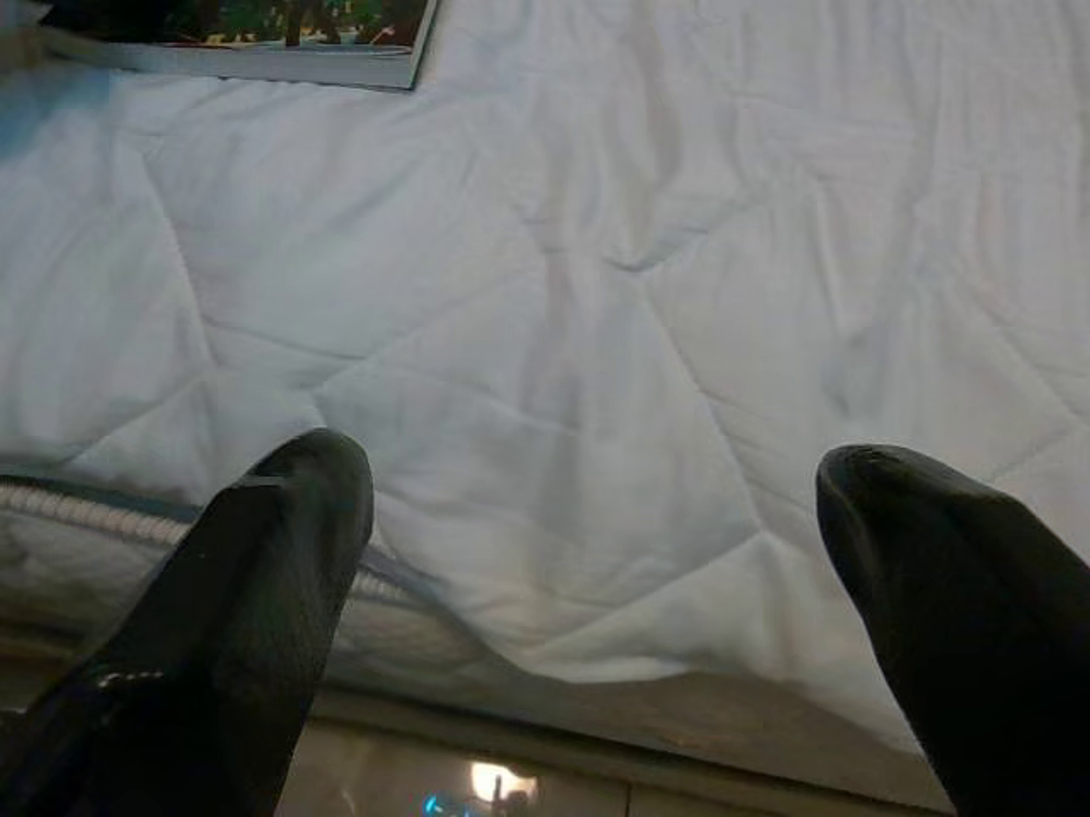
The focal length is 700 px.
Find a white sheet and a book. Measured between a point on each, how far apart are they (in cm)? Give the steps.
White sheet: pixel (659, 251), depth ≈ 23.5 cm
Book: pixel (365, 43), depth ≈ 25.9 cm
Offset across the image ≈ 13.5 cm
Depth offset = 25.9 − 23.5 = 2.4 cm
Distance = √(offset across the image² + depth offset²) = √(13.5² + 2.4²) = 13.7 cm
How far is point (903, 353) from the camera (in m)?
0.22
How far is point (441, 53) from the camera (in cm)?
27.5
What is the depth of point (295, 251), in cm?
23.6
